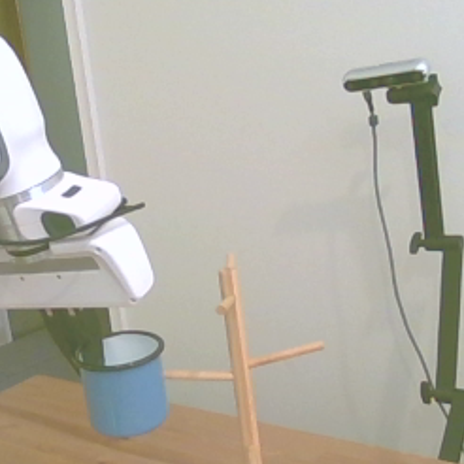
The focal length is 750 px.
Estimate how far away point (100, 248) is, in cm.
63.6
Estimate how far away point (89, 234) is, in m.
0.63
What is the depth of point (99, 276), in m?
0.66
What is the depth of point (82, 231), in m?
0.63
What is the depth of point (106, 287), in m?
0.67
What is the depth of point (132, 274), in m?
0.64
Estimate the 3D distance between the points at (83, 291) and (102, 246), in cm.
6.6
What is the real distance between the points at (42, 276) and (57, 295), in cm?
2.3
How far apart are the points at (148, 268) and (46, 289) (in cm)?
10.7
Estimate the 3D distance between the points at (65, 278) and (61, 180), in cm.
9.1
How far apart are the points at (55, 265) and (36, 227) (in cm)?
5.6
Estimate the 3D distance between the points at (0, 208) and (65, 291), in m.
0.10
